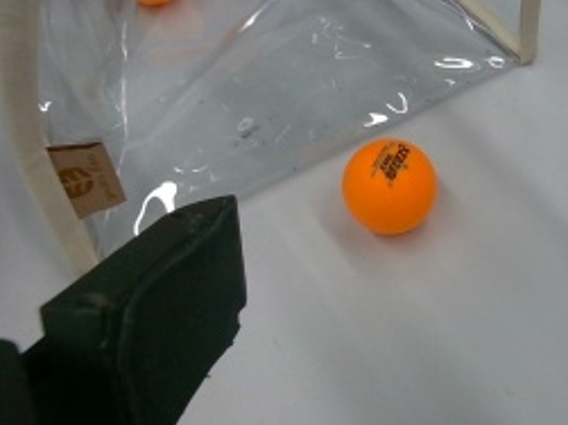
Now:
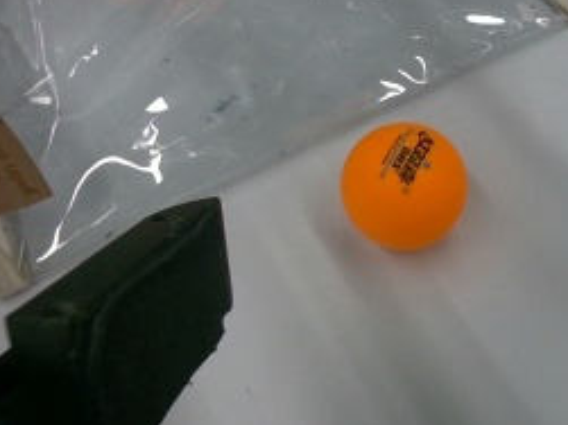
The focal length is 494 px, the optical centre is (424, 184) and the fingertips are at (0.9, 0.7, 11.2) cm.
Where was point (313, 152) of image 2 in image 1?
[319, 167]
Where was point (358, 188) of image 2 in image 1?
[355, 186]
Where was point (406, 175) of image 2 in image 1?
[390, 173]
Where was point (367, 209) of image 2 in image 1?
[362, 201]
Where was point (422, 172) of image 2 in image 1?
[401, 172]
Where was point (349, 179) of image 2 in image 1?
[348, 180]
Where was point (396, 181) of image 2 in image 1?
[383, 178]
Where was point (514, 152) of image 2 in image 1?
[476, 162]
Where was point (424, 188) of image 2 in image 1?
[403, 183]
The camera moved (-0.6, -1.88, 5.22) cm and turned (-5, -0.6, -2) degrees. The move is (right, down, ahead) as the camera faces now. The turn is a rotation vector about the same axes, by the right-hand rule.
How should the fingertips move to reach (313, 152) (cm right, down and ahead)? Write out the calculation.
Same point in image 1: (319, 167)
Lens distortion: small
Without the rotation = (319, 167) rotated by (5, 0.6, 2) degrees = (325, 120)
Disparity in y = 120 - 152 = -32 px
Pixels from centre = 120 - 184 = -64 px
Depth = (focal length * move down - pixels from centre * move ahead) / disparity = (494 * (-1.88) - (-64) * 5.22) / (-32) = (-928.72 - (-334.08)) / (-32) = -594.64 / (-32) = 18.6 cm
Right of the camera = (x - centre x) * depth / focal length = (313 - 424) * 18.6 / 494 = -4.2 cm
Down from the camera = (y - centre y) * depth / focal length = (152 - 184) * 18.6 / 494 = -1.2 cm
From the fingertips = (right, down, depth) - fingertips = (-4.2, -1.2, 18.6) - (0.9, 0.7, 11.2) = (-5.1, -1.9, 7.4) cm
Would closing now pinch that exact spot? no
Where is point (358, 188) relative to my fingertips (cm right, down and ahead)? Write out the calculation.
Same point in image 1: (355, 186)
Lens distortion: small
Without the rotation = (355, 186) rotated by (5, 0.6, 2) degrees = (361, 141)
Disparity in y = 141 - 188 = -47 px
Pixels from centre = 141 - 184 = -43 px
Depth = (focal length * move down - pixels from centre * move ahead) / disparity = (494 * (-1.88) - (-43) * 5.22) / (-47) = (-928.72 - (-224.46)) / (-47) = -704.26 / (-47) = 15.0 cm
Right of the camera = (x - centre x) * depth / focal length = (358 - 424) * 15.0 / 494 = -2.0 cm
Down from the camera = (y - centre y) * depth / focal length = (188 - 184) * 15.0 / 494 = 0.1 cm
From the fingertips = (right, down, depth) - fingertips = (-2.0, 0.1, 15.0) - (0.9, 0.7, 11.2) = (-2.9, -0.6, 3.8) cm
Would closing now pinch that exact spot? no
